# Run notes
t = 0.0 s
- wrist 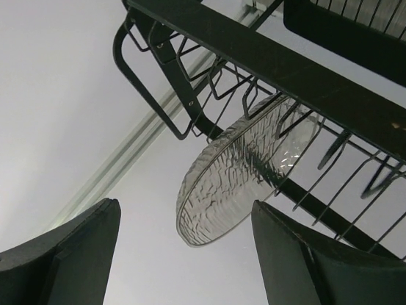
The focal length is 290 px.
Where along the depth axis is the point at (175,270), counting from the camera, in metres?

0.428 meters.

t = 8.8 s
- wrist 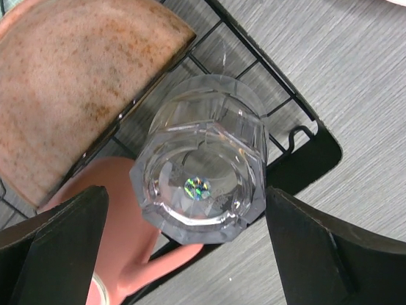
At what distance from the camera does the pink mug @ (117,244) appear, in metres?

0.162 meters.

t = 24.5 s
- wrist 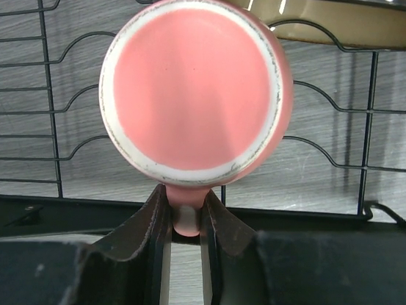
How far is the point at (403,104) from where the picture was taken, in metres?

0.195 meters.

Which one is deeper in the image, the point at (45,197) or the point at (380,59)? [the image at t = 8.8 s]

The point at (380,59).

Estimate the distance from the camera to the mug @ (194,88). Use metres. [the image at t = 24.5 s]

0.100 meters.

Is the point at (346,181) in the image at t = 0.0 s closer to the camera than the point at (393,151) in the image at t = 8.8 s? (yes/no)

No.

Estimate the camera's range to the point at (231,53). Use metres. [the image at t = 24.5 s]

0.099 meters.

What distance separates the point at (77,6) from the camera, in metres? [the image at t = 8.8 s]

0.112 meters.

